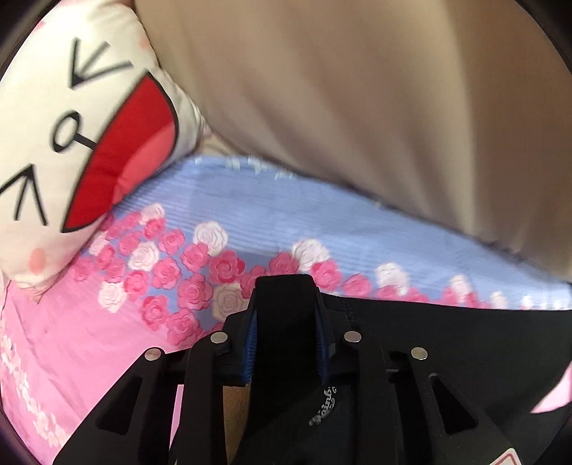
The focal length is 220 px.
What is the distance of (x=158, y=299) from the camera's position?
0.172 metres

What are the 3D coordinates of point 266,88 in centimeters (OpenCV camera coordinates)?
(-1.9, -13.8, 16.5)

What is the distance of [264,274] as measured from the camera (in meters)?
0.197

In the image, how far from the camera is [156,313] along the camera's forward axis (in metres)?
0.164

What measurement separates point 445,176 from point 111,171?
0.335 metres

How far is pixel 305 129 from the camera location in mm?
195

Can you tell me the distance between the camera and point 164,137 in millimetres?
200

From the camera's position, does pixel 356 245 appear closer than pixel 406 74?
No

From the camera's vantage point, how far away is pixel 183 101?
0.198m

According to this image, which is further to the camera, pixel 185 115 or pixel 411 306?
pixel 185 115

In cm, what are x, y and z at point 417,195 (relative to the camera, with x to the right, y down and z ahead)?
(14.4, -5.1, 21.1)

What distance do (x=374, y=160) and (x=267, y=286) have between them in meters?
0.161

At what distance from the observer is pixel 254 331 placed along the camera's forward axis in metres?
0.094

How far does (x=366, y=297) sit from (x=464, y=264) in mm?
157

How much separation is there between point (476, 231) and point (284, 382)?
30.0cm

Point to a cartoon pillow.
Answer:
(72, 143)

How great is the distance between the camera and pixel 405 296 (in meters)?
0.192

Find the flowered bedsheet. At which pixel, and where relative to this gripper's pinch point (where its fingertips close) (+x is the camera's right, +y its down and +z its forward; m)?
(222, 214), offset (-0.070, -0.064, 0.101)

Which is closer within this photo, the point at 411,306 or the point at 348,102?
the point at 348,102

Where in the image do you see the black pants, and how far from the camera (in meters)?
(447, 343), 0.142 meters
